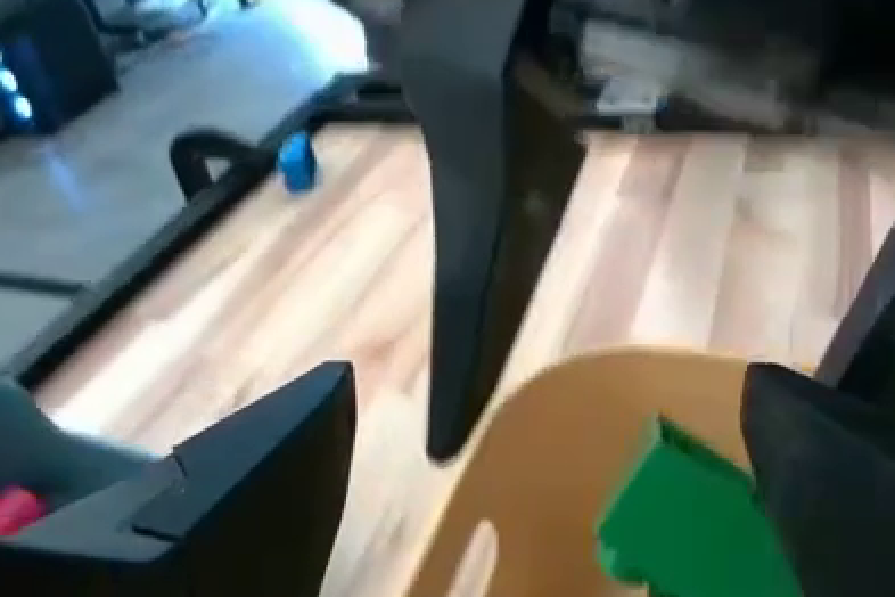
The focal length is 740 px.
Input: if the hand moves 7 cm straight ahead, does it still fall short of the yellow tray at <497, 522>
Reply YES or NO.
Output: YES
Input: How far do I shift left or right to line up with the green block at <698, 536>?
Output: 2.6 cm right
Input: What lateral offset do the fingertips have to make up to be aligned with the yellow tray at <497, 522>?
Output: 0.5 cm left
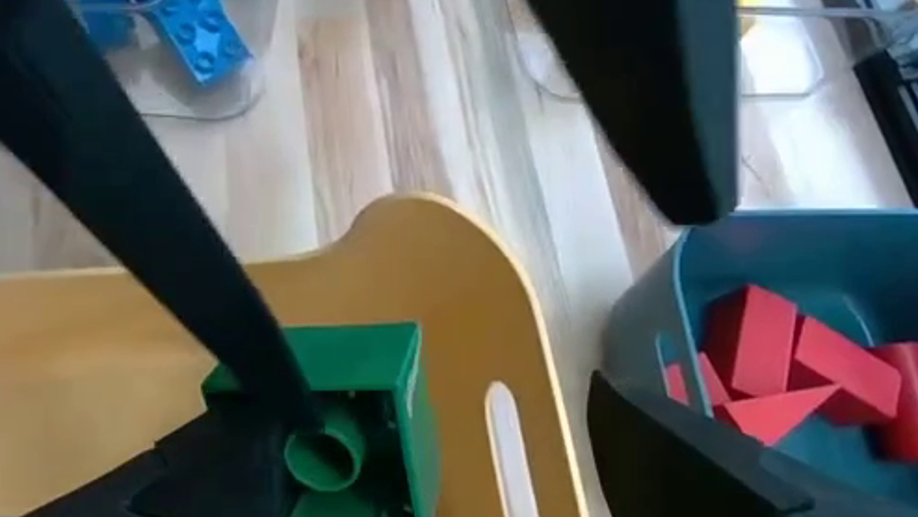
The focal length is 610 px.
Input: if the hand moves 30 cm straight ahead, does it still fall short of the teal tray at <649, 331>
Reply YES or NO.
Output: NO
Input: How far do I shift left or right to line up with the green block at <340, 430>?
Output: 1.6 cm left
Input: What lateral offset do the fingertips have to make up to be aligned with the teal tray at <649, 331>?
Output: 11.1 cm right
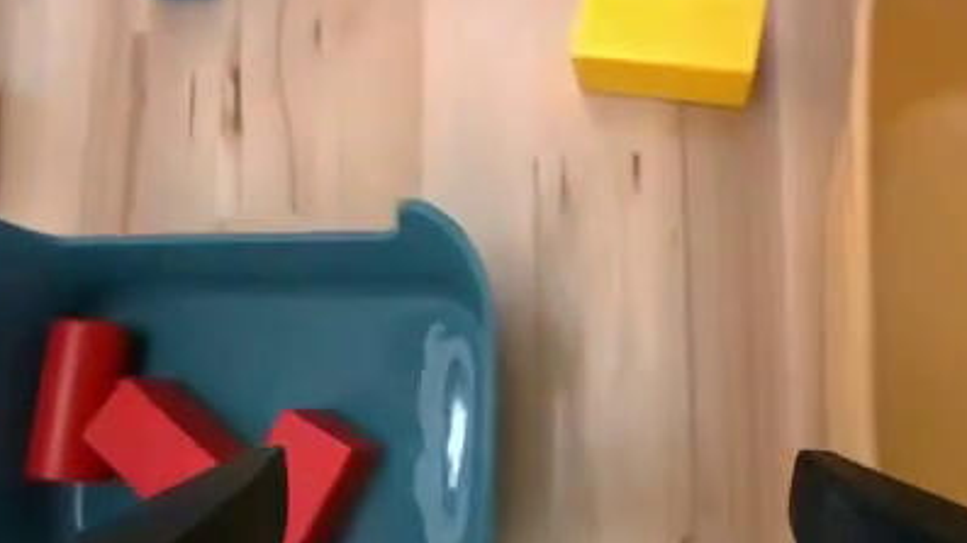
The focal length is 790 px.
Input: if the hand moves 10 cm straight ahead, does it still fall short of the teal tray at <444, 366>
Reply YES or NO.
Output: YES
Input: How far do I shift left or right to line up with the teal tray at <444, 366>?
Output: 2.2 cm left
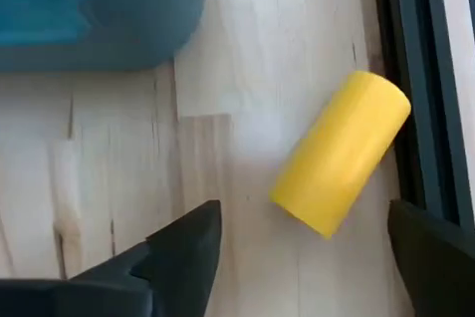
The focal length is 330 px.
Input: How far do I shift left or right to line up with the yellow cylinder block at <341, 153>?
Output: 1.3 cm right
